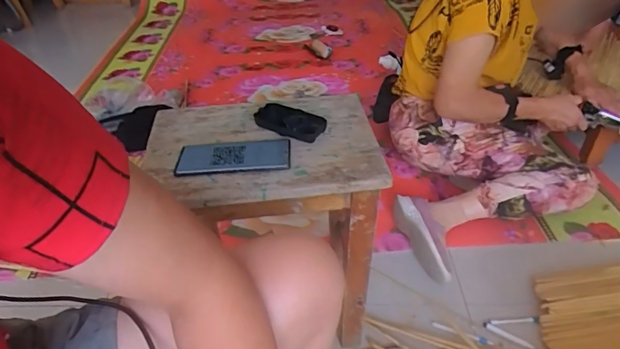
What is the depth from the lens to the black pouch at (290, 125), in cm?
66.4
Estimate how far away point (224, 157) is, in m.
0.609
